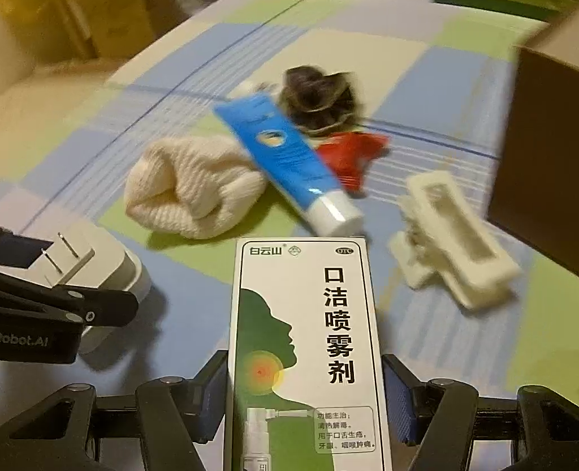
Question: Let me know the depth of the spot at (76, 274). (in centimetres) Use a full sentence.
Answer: In this image, the depth of the spot at (76, 274) is roughly 21 cm.

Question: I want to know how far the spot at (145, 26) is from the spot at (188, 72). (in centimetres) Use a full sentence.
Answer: Taking depth into account, the spot at (145, 26) and the spot at (188, 72) are 82 cm apart.

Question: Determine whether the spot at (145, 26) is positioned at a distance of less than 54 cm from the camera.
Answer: No.

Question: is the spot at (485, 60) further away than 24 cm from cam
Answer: Yes.

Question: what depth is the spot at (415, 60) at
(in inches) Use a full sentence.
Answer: Measured from the camera, the spot at (415, 60) is 15 in away.

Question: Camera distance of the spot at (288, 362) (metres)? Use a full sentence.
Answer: Measured from the camera, the spot at (288, 362) is 0.13 m away.

